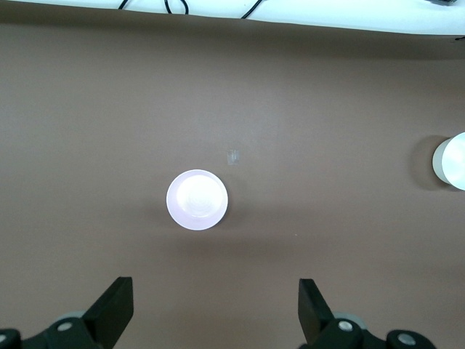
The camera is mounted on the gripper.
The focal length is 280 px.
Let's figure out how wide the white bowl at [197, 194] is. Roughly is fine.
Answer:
0.12m.
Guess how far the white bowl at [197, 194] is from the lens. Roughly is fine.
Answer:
0.58m.
